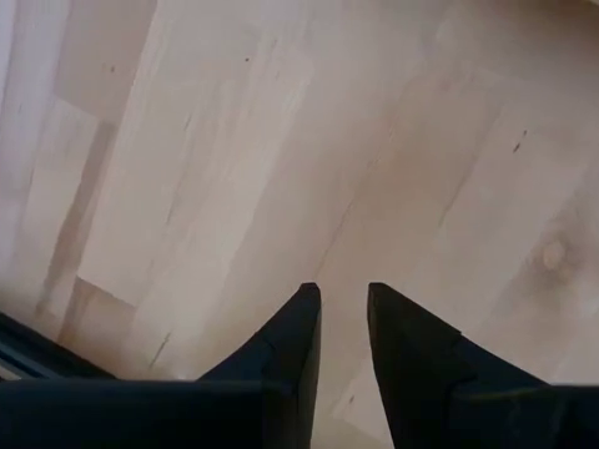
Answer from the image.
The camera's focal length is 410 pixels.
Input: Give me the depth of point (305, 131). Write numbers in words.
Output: Twenty-one centimetres
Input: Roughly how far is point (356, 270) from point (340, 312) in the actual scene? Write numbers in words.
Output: Three centimetres
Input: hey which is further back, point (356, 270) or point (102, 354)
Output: Point (102, 354)
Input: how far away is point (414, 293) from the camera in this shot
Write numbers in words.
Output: Twenty-two centimetres
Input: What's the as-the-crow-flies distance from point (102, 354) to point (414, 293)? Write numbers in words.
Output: Twenty-one centimetres
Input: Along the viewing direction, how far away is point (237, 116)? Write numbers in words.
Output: Twenty-two centimetres
